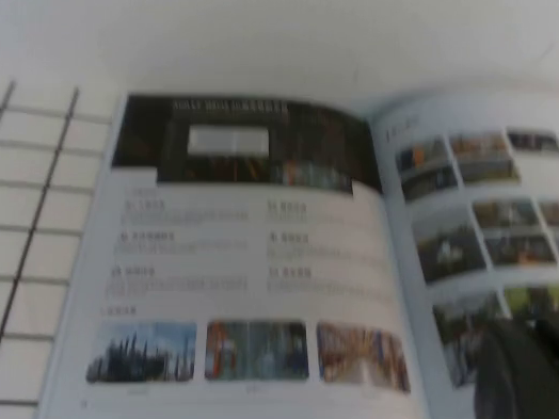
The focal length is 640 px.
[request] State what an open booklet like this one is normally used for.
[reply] It is used for reading information and looking at pictures.
[request] Guess how far the point at 3,209 is from the lens. Report lengths in centimetres.
[reply] 42.9 cm.
[request] For this image, determine the depth of the point at 348,311. Report lengths in centimetres.
[reply] 39.1 cm.
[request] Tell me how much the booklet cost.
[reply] I can't tell from the photo.
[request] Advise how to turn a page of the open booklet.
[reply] Lift one corner gently.
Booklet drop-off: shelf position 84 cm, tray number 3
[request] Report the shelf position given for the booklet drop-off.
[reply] 84 cm
[request] How far into the scene is the photo page at 496,206, counting from the camera? Report lengths in centimetres.
[reply] 43.4 cm.
